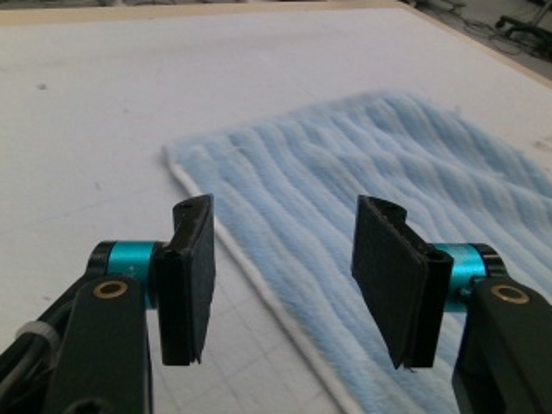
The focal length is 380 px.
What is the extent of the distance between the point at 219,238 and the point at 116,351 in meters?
0.135

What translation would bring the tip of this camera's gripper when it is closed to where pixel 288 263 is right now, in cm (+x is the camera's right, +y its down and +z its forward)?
(0.5, 2.1, 7.5)

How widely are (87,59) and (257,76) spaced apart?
0.134m

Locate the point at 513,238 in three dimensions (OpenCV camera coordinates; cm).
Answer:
(15.0, 2.0, 24.8)

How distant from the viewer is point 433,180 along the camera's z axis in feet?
0.884

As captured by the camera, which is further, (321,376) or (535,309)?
(321,376)

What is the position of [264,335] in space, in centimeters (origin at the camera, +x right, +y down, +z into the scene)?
(-0.5, 5.5, 15.9)

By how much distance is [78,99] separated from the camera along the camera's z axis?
236 millimetres

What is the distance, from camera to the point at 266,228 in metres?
0.201

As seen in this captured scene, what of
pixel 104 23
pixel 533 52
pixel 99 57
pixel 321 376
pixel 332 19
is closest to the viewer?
pixel 321 376

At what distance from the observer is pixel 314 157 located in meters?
0.255

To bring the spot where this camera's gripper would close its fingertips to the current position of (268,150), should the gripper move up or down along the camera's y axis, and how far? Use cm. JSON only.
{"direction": "up", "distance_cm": 4.4}

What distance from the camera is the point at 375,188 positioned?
247 mm

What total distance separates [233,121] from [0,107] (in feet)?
0.474

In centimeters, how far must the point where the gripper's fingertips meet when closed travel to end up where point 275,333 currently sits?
6.6

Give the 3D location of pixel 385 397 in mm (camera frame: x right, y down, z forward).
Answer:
(44, 77, 154)

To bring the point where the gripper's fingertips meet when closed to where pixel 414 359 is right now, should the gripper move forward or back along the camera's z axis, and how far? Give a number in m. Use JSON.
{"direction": "back", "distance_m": 0.035}

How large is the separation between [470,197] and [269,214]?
149mm

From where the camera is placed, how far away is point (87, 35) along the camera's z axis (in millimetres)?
295

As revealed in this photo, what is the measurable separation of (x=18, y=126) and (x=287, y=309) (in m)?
0.184

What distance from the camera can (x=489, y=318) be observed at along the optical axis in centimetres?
6.5

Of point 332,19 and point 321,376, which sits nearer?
point 321,376

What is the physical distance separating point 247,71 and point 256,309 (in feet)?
0.724

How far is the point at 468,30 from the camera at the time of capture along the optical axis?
9.615ft

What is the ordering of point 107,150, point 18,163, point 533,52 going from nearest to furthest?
1. point 18,163
2. point 107,150
3. point 533,52

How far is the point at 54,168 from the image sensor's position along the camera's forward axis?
0.628 feet

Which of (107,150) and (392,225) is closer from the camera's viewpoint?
(392,225)
